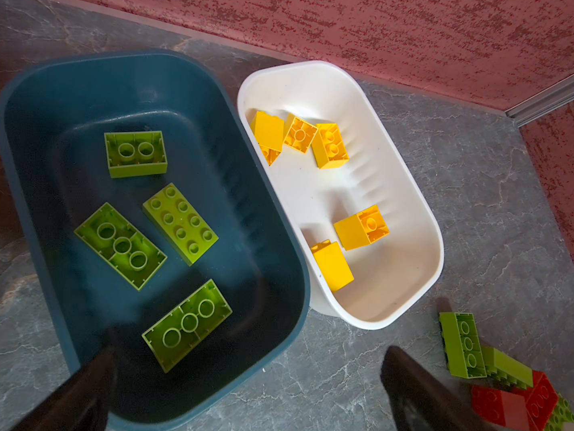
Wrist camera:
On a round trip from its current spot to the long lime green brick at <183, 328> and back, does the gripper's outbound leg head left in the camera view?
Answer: yes
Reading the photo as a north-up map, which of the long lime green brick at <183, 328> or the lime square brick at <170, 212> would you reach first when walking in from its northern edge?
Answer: the lime square brick
